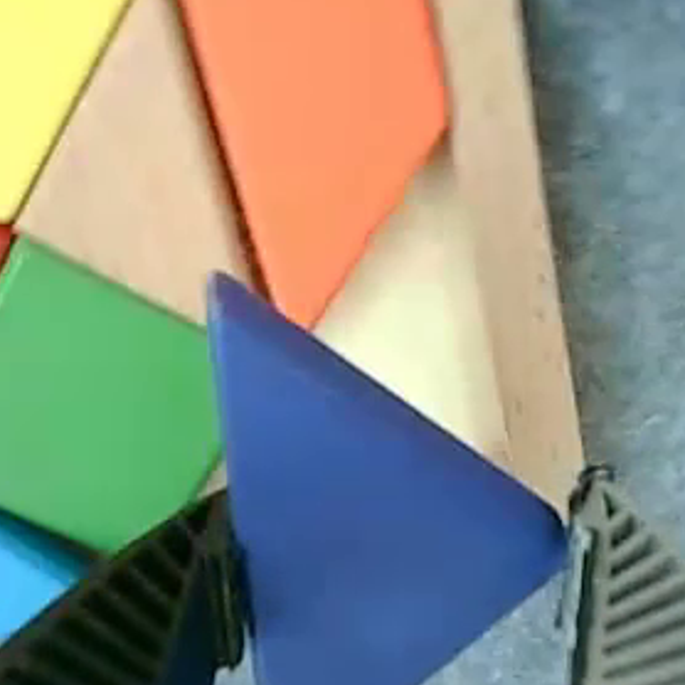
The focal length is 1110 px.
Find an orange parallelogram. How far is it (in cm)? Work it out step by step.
Pixel: (314, 45)
Edges: (196, 66), (434, 22)
Size in pixels = √((434 - 196)² + (66 - 22)²) = 242 px
Real size ≈ 2.6 cm
Distance from the camera = focal length × real size / size in pixels = 1110 × 2.6 / 242 = 11.9 cm
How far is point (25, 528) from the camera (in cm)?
14.6
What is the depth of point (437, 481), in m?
0.11
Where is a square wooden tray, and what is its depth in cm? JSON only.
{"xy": [486, 141], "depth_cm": 12.8}
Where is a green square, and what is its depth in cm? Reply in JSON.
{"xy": [67, 400], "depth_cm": 13.7}
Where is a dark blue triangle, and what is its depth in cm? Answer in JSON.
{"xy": [363, 538], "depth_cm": 11.6}
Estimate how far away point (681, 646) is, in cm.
9.5
